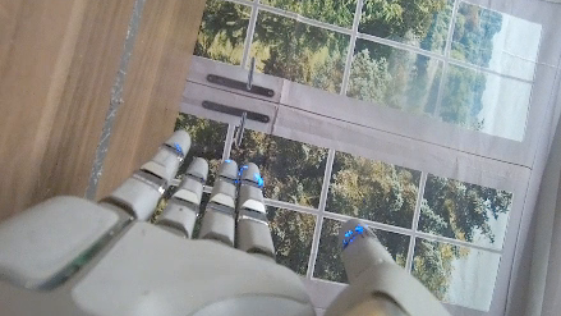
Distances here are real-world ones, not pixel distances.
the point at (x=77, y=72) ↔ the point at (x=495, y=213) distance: 28.8 in.
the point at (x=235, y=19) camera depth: 21.0 in.
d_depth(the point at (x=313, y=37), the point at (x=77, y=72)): 14.8 in.
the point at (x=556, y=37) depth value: 25.6 in.
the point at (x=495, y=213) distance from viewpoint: 24.2 in.
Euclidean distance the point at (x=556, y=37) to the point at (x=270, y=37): 23.6 in.
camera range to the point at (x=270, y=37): 21.4 in.
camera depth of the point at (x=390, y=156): 22.8 in.
